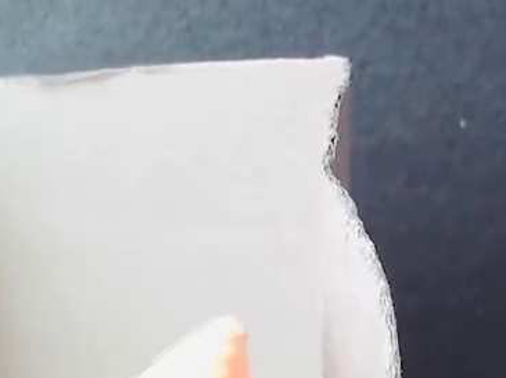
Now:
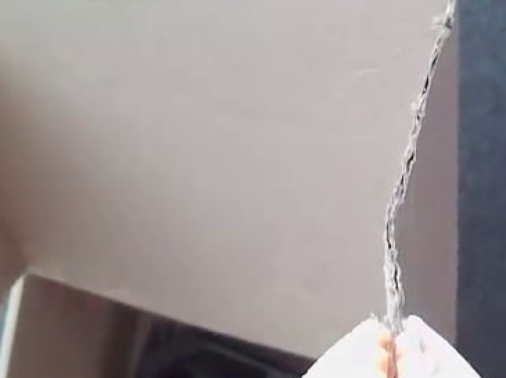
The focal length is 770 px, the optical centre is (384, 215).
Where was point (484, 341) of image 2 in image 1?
out of view
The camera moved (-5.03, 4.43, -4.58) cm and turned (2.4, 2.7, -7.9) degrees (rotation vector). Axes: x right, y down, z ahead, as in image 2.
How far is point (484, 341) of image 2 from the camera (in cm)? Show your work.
In image 1: out of view, so can't triangulate
Depth by eye ≈ 30.3 cm
